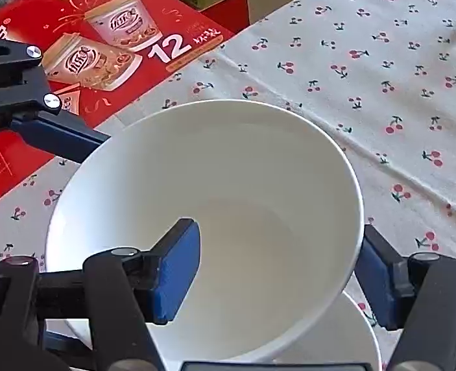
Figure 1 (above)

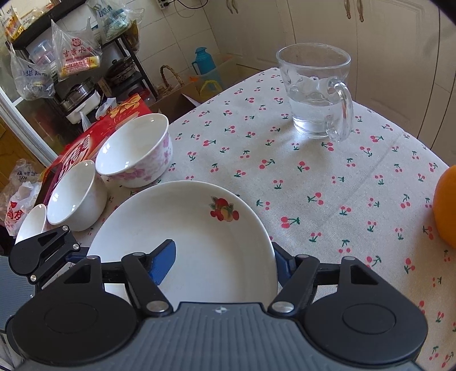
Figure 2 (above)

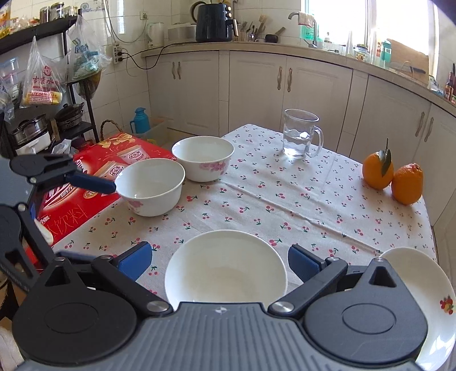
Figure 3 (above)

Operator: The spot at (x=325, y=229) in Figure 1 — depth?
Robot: 155 mm
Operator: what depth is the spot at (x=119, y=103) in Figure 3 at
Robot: 1505 mm
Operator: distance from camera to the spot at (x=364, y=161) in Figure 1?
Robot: 339 mm
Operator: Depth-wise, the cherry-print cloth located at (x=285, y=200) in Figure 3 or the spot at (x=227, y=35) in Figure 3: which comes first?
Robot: the cherry-print cloth located at (x=285, y=200) in Figure 3
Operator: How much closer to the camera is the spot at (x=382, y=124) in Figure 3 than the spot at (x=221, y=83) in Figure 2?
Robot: 612 mm
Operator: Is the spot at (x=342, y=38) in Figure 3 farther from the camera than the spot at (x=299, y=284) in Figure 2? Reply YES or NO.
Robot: YES
